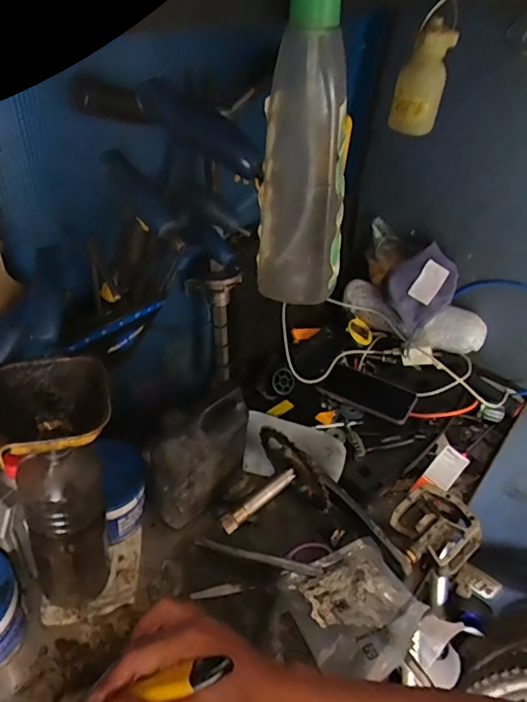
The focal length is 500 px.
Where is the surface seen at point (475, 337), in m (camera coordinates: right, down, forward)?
(0.359, -0.023, 0.844)

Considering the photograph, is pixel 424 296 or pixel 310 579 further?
pixel 424 296

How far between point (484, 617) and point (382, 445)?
2.581 ft

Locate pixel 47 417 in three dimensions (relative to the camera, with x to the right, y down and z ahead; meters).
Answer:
(-0.191, 0.059, 0.441)

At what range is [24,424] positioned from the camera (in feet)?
1.371

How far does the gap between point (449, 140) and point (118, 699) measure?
0.958 meters

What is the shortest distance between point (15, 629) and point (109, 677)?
7.68 inches

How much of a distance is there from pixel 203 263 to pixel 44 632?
0.464 metres

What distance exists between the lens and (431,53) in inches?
16.48

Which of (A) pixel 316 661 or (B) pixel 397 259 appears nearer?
(A) pixel 316 661

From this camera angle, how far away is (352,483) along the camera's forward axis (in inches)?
26.87

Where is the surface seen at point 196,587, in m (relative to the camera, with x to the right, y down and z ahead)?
(-0.081, 0.289, 0.608)

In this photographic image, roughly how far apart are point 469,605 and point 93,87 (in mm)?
1332

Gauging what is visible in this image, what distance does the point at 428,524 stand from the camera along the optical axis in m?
0.653

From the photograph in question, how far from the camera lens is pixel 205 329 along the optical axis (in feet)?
2.429

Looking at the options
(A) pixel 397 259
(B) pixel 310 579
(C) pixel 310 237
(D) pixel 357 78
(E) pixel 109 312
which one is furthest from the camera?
(A) pixel 397 259

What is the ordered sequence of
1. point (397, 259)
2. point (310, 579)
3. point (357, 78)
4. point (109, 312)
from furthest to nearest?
1. point (397, 259)
2. point (357, 78)
3. point (310, 579)
4. point (109, 312)

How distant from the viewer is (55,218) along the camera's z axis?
1.500 ft

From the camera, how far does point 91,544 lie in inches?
20.58

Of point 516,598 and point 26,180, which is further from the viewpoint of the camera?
point 516,598

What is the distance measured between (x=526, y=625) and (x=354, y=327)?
651 millimetres

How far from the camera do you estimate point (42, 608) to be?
0.574 meters

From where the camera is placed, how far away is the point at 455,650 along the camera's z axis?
1.066 meters
